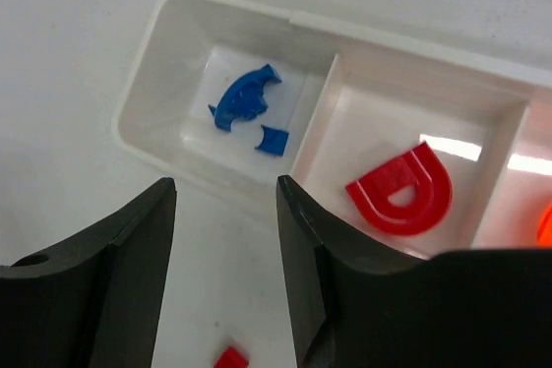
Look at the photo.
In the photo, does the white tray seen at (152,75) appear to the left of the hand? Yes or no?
Yes
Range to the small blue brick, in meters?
Approx. 0.242 m
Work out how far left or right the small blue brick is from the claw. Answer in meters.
Right by 0.025 m
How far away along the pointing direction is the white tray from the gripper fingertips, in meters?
Approx. 0.096 m
